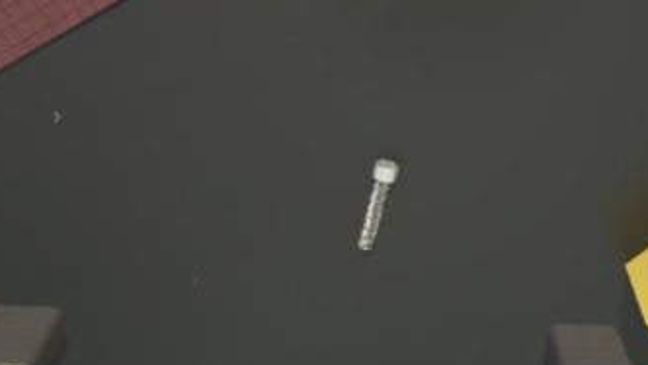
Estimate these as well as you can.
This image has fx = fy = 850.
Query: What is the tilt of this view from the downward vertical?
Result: 24 deg
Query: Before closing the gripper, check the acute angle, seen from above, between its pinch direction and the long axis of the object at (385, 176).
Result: 78 deg
